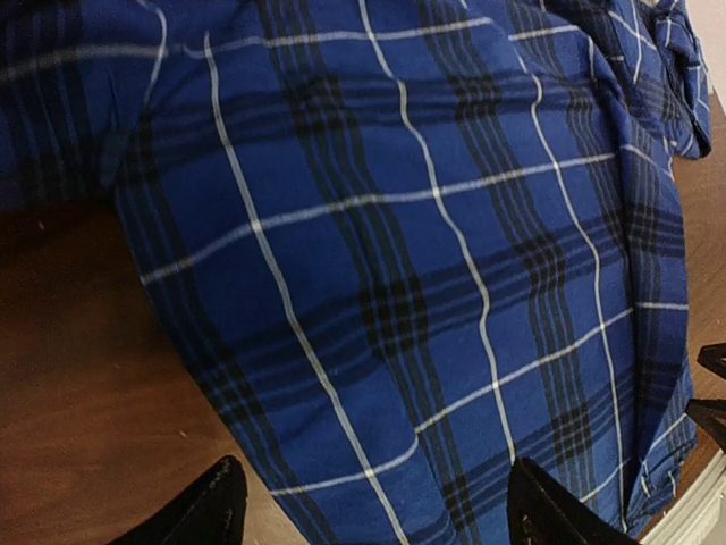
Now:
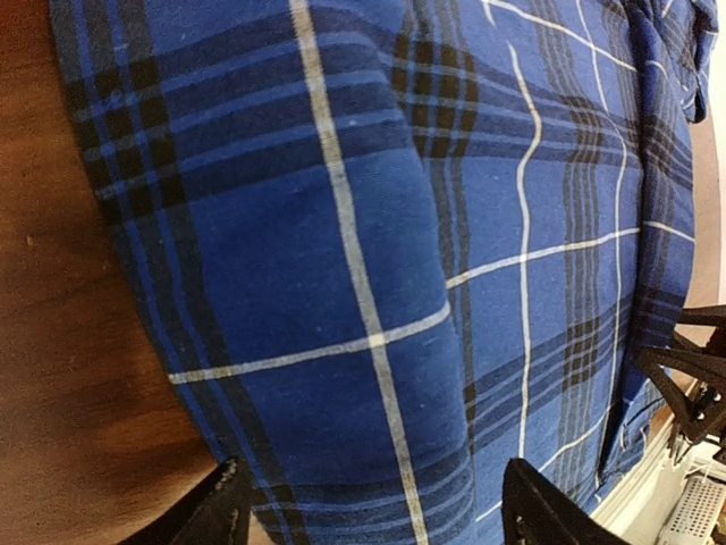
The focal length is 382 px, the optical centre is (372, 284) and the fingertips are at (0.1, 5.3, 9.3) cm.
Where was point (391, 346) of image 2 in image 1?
[378, 475]
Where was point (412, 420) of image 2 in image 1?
[399, 509]
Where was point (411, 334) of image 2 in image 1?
[387, 468]
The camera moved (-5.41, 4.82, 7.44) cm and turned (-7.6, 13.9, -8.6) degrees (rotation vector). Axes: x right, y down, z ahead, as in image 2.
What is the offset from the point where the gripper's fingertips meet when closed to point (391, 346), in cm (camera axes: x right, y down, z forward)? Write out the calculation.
Match in image 1: (378, 475)
Lens distortion: large, but it mostly cancels out here
With the camera's turn undone = (378, 475) rotated by (7.6, -13.9, 8.6) degrees = (262, 412)
Shift in x = 262 - 391 = -129 px
Pixels from centre = 262 - 372 = -110 px
Depth = (focal length * move right - pixels from centre * move ahead) / shift = (382 * (-5.41) - (-110) * 7.44) / (-129) = (-2066.62 - (-818.4)) / (-129) = -1248.22 / (-129) = 9.7 cm
Right of the camera = (x - centre x) * depth / focal length = (391 - 372) * 9.7 / 382 = 0.5 cm
Down from the camera = (y - centre y) * depth / focal length = (346 - 284) * 9.7 / 382 = 1.6 cm
From the fingertips = (right, down, depth) - fingertips = (0.5, 1.6, 9.7) - (0.1, 5.3, 9.3) = (0.4, -3.7, 0.4) cm
Would the fingertips close on that exact spot? no
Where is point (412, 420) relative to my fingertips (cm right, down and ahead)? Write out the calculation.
Match in image 1: (399, 509)
Lens distortion: large, but it mostly cancels out here
With the camera's turn undone = (399, 509) rotated by (7.6, -13.9, 8.6) degrees = (278, 444)
Shift in x = 278 - 412 = -134 px
Pixels from centre = 278 - 372 = -94 px
Depth = (focal length * move right - pixels from centre * move ahead) / shift = (382 * (-5.41) - (-94) * 7.44) / (-134) = (-2066.62 - (-699.36)) / (-134) = -1367.26 / (-134) = 10.2 cm
Right of the camera ≈ 1.1 cm
Down from the camera ≈ 3.8 cm
From the fingertips = (right, down, depth) - fingertips = (1.1, 3.8, 10.2) - (0.1, 5.3, 9.3) = (1.0, -1.5, 0.9) cm
Would the fingertips close on that exact spot? maybe
